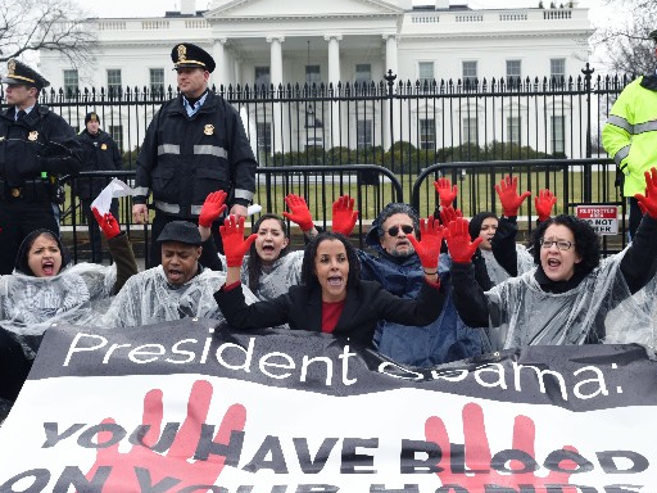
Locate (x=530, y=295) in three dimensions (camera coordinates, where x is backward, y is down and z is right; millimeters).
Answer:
(-4978, 242, 990)

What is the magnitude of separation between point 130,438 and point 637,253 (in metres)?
2.45

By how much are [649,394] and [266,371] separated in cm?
165

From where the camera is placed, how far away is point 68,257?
19.4ft

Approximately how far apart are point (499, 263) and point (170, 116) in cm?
230

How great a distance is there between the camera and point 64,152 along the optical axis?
278 inches

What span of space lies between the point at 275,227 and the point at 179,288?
903 mm

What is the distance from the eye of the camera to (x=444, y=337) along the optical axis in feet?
18.0

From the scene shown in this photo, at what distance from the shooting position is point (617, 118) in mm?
6807

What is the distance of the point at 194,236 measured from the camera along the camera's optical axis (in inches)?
206

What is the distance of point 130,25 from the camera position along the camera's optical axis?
199 ft

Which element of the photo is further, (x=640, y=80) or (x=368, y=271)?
(x=640, y=80)

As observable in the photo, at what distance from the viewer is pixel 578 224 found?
4914mm

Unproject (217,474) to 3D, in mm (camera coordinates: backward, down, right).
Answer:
(-3917, 874, -426)

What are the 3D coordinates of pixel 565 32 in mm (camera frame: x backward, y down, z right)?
(-59649, -12535, 13890)

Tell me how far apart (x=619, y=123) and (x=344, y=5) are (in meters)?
54.6

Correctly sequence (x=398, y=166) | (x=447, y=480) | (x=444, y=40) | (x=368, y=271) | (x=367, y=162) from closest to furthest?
(x=447, y=480) < (x=368, y=271) < (x=367, y=162) < (x=398, y=166) < (x=444, y=40)

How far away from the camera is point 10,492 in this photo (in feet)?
12.5

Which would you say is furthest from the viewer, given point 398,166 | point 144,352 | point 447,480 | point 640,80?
point 398,166

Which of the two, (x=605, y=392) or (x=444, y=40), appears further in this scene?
(x=444, y=40)

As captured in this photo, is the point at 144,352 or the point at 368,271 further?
the point at 368,271

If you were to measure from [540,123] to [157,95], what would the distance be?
1025 inches

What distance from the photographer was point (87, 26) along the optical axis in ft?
143
